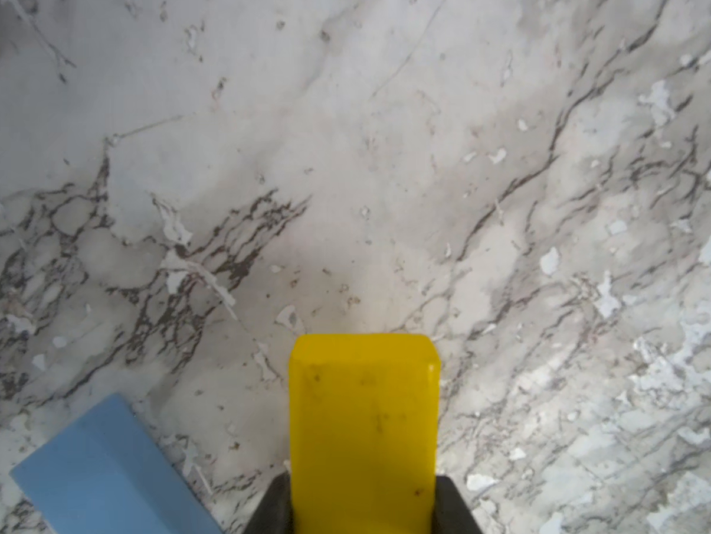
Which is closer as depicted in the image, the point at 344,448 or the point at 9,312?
the point at 344,448

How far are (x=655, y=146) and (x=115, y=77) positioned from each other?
15.1 cm

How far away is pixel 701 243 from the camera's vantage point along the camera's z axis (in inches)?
4.44

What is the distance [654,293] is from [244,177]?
0.401 feet

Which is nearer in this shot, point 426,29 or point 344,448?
point 344,448

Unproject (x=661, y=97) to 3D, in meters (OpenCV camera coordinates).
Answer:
(0.083, -0.043, 0.108)

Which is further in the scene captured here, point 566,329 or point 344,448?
point 566,329

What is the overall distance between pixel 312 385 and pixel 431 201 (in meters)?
0.062

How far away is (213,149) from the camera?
11.3 cm

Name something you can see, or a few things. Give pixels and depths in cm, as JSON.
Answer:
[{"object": "yellow block", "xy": [363, 459], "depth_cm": 7.6}, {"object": "light blue block", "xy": [121, 500], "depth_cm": 11.0}]

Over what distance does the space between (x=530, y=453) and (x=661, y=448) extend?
39 millimetres

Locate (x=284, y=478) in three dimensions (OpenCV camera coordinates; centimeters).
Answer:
(-1.6, 4.5, 9.0)

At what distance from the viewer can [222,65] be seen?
0.110m

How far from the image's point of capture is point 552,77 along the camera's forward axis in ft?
0.354

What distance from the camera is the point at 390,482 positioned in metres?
0.076

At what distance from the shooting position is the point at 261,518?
77 millimetres

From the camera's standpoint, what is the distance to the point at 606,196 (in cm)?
11.2

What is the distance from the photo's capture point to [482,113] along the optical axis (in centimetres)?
11.0
